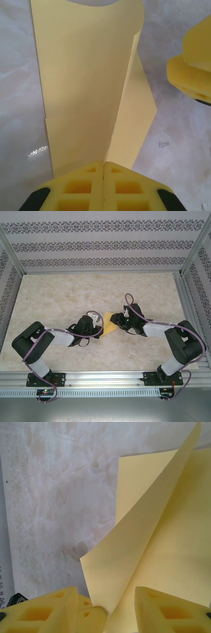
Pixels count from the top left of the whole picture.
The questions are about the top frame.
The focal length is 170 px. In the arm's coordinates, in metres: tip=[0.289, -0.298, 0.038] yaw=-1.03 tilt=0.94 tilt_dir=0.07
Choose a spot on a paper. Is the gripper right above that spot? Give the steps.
Paper: at (88, 88)
Going straight down, the gripper lands at: (84, 169)
Offset right in the picture: about 0.000 m
Offset up in the picture: about 0.058 m
Picture right, in the arm's axes = (cos(yaw), sin(yaw)) = (cos(-1.03), sin(-1.03)) = (0.515, -0.857)
Picture up, in the arm's axes = (-sin(yaw), cos(yaw)) = (0.857, 0.515)
Move = offset right * picture right + offset up * picture up = 0.000 * (0.515, -0.857) + 0.058 * (0.857, 0.515) = (0.050, 0.030) m
New position = tip + move = (0.289, -0.298) + (0.050, 0.030) = (0.339, -0.268) m
Distance to move = sqrt(0.050^2 + 0.030^2) = 0.058 m
Lined up (within 0.02 m)? 0.058 >= 0.02, so no
